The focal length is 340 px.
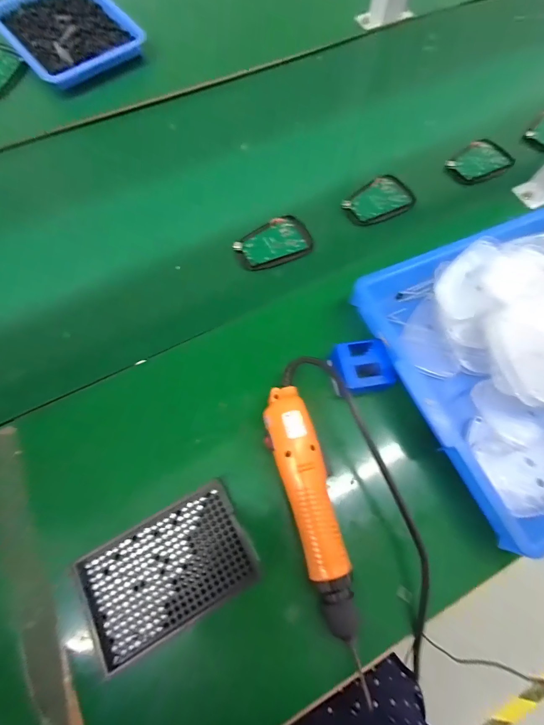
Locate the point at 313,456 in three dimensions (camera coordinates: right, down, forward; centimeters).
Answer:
(3.8, 8.5, 30.5)

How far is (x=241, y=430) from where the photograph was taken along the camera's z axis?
1.635 feet

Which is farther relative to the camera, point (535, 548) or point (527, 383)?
point (527, 383)

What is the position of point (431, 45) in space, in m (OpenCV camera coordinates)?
(0.282, -0.561, 0.593)

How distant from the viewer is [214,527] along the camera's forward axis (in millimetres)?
297

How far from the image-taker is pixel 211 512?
0.992 ft

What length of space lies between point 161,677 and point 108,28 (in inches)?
34.98

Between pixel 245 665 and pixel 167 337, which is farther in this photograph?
pixel 167 337

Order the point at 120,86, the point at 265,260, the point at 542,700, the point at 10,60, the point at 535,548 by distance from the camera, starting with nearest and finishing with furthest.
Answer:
the point at 535,548 < the point at 265,260 < the point at 10,60 < the point at 120,86 < the point at 542,700

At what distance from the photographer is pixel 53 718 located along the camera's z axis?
0.257 metres

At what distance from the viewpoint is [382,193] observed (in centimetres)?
46.7

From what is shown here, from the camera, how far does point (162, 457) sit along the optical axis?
434 mm

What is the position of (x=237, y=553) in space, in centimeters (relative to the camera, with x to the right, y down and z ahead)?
(-3.0, 16.5, 29.0)

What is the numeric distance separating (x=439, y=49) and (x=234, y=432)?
0.745 metres

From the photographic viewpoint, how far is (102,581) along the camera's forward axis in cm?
28.3

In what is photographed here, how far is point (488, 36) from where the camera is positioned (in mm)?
594

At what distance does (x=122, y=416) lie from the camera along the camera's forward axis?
1.257 feet

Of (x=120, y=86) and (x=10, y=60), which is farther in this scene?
(x=120, y=86)

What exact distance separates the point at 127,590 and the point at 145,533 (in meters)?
0.044

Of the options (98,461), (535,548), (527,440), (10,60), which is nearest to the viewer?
(535,548)

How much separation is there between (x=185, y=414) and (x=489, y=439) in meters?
0.348

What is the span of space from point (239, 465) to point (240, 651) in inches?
8.17

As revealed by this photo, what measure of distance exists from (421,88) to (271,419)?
623mm
